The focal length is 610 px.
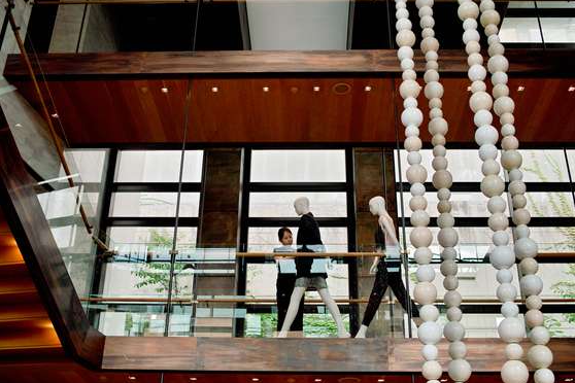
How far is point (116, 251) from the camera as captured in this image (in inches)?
241

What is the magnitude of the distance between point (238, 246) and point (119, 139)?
91.2 inches

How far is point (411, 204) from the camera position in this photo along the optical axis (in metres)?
2.46

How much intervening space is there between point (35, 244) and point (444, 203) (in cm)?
274

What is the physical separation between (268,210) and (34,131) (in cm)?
544

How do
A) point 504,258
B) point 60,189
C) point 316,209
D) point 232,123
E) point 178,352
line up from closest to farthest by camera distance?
1. point 504,258
2. point 60,189
3. point 178,352
4. point 232,123
5. point 316,209

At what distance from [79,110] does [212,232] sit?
9.02 ft

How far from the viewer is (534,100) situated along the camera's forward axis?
7341mm

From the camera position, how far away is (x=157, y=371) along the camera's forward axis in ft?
17.8

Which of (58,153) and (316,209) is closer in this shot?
(58,153)

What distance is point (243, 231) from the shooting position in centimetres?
969

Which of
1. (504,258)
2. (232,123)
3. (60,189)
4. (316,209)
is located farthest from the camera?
(316,209)

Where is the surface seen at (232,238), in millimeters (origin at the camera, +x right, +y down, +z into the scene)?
(-850, 723, 9344)

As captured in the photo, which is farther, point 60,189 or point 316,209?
point 316,209

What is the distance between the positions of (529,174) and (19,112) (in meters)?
7.91

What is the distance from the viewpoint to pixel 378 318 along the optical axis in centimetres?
559

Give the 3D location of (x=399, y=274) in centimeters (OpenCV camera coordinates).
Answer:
(105, 78, 567)

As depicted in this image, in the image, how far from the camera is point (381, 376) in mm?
5675

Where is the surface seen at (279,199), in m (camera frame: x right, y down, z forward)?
(-0.13, 0.13, 9.88)

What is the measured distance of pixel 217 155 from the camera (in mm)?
9920

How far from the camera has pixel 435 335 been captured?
224 centimetres

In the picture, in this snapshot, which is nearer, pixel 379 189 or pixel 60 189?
pixel 60 189

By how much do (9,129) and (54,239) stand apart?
3.06 ft
